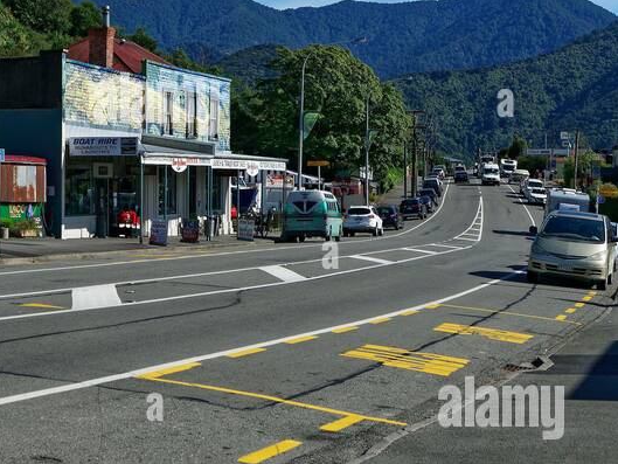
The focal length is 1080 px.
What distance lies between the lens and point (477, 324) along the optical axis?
18.1 meters

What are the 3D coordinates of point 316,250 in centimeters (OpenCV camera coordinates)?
(19, 60, 3629)

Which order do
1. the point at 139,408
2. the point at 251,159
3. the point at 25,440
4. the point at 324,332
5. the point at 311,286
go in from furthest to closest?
the point at 251,159
the point at 311,286
the point at 324,332
the point at 139,408
the point at 25,440

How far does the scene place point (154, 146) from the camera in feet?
132

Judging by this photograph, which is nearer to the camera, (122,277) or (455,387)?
(455,387)

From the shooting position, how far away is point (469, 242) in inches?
1868

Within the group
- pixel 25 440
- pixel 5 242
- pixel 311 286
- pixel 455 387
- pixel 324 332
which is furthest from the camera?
pixel 5 242

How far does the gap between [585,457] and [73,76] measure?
32.5m

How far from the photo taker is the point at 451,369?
526 inches

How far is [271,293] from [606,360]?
7.61 m

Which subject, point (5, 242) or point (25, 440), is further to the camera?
point (5, 242)

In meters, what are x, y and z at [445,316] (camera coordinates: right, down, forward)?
(2.25, 1.39, 18.84)

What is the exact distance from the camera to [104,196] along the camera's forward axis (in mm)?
40477

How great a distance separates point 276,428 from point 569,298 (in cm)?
1560

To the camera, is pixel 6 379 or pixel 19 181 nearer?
pixel 6 379

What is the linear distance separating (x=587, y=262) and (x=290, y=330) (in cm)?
1223

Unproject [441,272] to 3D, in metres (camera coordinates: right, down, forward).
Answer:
(3.33, 1.03, 28.82)

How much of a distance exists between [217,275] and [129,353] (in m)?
11.8

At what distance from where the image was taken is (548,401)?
11.1 m

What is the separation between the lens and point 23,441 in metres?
7.87

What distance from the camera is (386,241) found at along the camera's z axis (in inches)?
1841

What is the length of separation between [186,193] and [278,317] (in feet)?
104

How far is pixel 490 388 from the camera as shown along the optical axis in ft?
39.2
